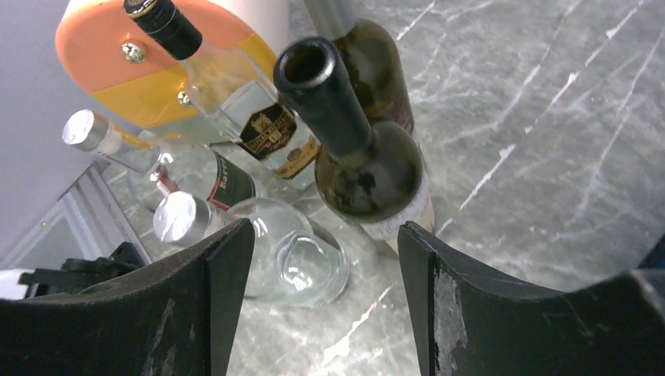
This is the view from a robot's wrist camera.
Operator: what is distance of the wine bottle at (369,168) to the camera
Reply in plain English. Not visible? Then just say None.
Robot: The camera is separated from the wine bottle at (369,168) by 0.20 m.
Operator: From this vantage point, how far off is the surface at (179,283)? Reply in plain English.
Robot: The estimated depth of the surface at (179,283) from the camera is 0.08 m.
